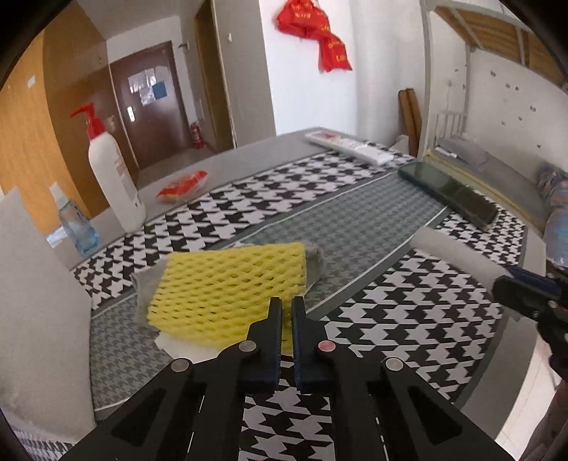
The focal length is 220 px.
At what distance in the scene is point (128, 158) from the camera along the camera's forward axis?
2.39 m

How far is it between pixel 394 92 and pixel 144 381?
2.30 metres

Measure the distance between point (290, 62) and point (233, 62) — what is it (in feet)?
1.89

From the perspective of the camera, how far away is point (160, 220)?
0.885 feet

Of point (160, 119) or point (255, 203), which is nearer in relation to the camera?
point (255, 203)

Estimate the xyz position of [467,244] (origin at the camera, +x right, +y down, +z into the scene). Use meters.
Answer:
(0.199, -0.002, 0.178)

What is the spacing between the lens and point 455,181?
252mm

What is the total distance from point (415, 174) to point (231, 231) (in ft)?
0.87

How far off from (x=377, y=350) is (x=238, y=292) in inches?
3.91

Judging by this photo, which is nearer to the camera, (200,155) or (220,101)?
(220,101)

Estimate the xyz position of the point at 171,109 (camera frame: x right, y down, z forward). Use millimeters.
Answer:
(-1810, -2190, 2615)

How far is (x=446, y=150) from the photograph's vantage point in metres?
1.03

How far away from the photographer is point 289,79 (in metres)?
1.03

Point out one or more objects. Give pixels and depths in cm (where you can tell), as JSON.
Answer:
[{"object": "grey cloth", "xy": [316, 261], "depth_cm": 16.2}, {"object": "yellow foam net", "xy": [228, 283]}, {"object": "white sheet", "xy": [184, 349], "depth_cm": 12.9}]

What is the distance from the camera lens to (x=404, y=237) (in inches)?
7.78

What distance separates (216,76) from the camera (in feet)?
6.11

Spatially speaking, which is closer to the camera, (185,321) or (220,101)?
(185,321)

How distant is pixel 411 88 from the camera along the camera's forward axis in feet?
4.84
